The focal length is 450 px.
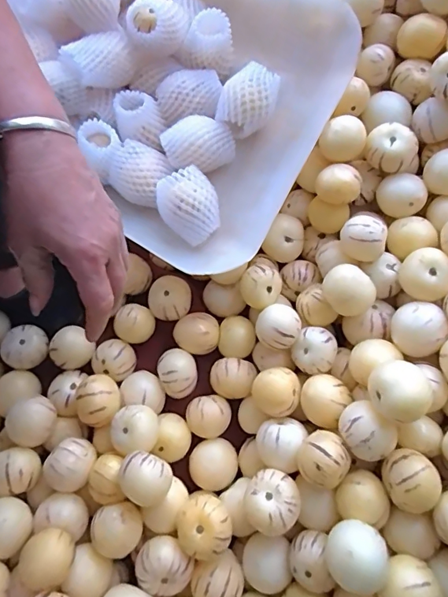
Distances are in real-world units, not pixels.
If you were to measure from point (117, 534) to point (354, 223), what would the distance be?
373 mm

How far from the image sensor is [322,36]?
19.17 inches

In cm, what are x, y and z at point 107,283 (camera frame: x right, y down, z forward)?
(-8.2, -1.2, 32.0)

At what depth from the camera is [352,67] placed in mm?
477

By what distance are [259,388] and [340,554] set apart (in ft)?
0.51

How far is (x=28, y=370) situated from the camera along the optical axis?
52.8cm

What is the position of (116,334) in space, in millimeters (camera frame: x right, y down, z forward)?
(-124, 39, 531)

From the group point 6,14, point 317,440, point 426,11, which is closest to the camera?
point 6,14

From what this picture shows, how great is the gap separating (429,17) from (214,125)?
267 mm

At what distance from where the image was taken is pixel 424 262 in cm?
44.8

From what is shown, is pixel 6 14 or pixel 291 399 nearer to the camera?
pixel 6 14

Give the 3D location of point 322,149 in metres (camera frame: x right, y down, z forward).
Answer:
(0.111, -0.169, 0.498)

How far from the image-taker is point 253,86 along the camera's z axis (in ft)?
1.52

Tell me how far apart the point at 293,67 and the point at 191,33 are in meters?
0.13

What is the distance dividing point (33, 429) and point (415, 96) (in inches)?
21.44

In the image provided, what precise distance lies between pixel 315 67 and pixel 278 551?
503 mm

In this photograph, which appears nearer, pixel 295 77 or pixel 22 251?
pixel 22 251

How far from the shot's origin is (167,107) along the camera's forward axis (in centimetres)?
50.5

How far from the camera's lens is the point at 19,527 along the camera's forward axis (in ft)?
1.44

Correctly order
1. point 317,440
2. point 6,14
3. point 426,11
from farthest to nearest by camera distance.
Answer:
point 426,11
point 317,440
point 6,14

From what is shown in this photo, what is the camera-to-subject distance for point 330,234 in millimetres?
527

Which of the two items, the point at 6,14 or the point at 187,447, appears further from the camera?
the point at 187,447

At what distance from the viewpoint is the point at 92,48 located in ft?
1.57
